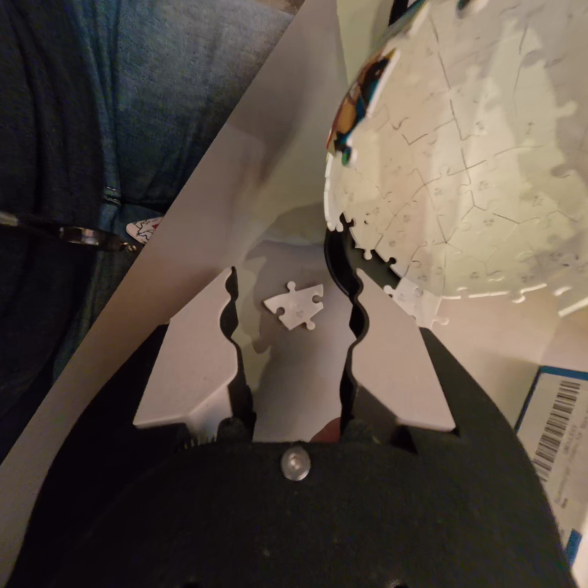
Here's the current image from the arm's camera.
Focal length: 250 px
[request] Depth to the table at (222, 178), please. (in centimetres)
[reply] About 17.3cm.
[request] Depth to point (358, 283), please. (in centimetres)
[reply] About 11.9cm.
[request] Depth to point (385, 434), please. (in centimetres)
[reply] About 6.6cm.
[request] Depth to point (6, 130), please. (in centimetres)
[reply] About 11.5cm.
